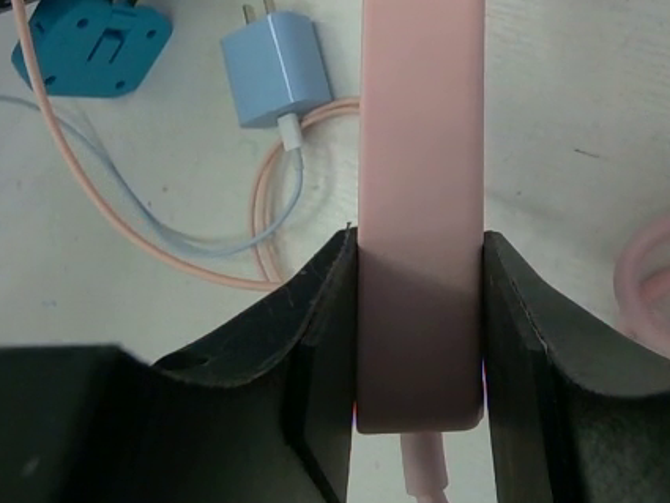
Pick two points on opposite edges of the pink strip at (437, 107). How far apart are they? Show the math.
True size: about 2.5 cm
Edge pixels: (362, 107), (483, 108)
Size in pixels = sqrt((483 - 362)^2 + (108 - 107)^2) = 121 px
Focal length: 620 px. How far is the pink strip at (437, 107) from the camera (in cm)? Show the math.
Distance from the camera = focal length * true size / size in pixels = 620 * 2.5 / 121 = 12.8 cm
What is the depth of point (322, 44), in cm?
29.1
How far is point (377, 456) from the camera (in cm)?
28.7
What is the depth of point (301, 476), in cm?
8.2
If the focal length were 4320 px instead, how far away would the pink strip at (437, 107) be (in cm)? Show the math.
Distance from the camera = focal length * true size / size in pixels = 4320 * 2.5 / 121 = 89.3 cm
